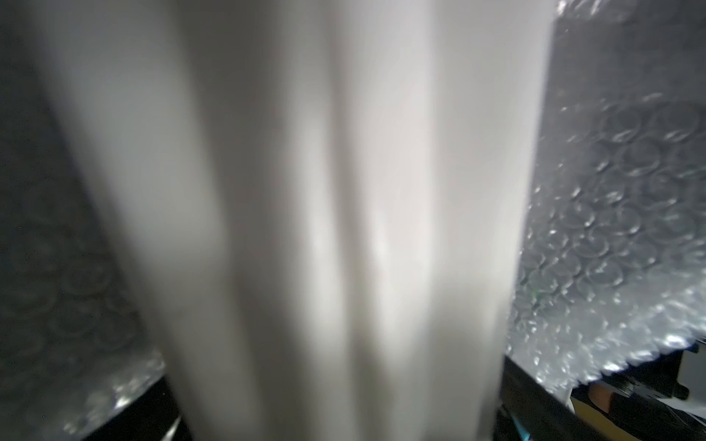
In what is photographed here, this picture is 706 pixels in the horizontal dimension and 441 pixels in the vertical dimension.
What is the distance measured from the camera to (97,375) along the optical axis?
7.4 cm

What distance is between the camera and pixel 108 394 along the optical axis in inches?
3.02

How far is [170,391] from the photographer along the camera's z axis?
0.066 metres

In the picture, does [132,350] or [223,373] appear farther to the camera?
[132,350]

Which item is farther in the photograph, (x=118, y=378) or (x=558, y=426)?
(x=118, y=378)

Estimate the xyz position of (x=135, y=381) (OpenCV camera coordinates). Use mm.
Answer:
(-70, 52, 81)

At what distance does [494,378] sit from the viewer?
0.254 ft

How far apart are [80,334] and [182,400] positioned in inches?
1.33

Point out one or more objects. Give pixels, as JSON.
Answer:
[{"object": "vase", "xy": [306, 192]}]

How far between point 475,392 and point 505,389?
1.6cm

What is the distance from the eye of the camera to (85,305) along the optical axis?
2.71 inches

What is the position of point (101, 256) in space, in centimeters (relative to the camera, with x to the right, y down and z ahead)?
(-6.9, 1.2, 6.9)

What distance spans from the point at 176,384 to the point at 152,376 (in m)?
0.025

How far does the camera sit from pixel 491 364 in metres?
0.081

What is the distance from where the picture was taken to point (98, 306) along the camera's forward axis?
70mm

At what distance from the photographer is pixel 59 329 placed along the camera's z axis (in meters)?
0.066

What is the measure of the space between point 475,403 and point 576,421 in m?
0.021
